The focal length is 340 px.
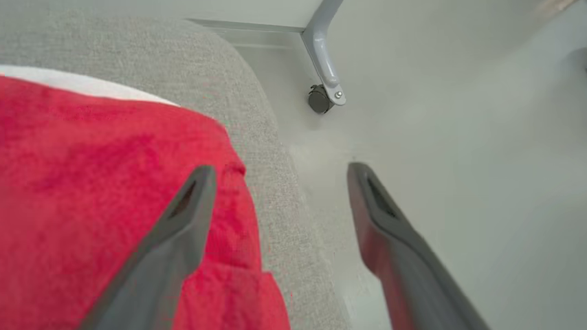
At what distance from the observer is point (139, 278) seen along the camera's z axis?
0.070 m

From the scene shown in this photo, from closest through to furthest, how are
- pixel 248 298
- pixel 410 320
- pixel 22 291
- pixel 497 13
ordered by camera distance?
1. pixel 410 320
2. pixel 22 291
3. pixel 248 298
4. pixel 497 13

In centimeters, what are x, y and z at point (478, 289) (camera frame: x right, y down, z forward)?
(44.3, 29.8, 86.0)

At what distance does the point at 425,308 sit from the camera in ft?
0.213

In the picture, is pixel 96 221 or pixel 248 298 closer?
pixel 96 221

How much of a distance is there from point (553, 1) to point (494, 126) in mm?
1529

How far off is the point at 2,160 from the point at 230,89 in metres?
0.163

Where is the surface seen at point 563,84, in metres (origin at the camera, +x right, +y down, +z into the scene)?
(1.261, -0.379, 1.629)

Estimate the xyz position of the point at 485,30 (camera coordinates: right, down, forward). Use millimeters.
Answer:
(838, -587, 1499)

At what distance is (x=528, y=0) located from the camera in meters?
1.923

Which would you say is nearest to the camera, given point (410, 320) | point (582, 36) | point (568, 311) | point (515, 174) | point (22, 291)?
point (410, 320)

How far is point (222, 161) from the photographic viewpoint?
0.176 m

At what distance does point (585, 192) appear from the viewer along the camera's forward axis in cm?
131.1

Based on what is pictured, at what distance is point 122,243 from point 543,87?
6.059 feet

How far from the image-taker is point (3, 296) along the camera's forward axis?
9.8 centimetres

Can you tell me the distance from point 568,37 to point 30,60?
100.35 inches

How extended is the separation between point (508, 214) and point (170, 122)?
1154 mm

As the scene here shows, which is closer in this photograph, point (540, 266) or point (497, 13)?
point (540, 266)

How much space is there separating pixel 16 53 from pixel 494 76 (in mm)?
1566

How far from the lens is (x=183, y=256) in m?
0.084

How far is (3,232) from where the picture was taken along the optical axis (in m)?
0.104

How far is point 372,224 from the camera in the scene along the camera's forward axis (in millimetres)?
85

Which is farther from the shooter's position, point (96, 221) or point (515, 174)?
point (515, 174)
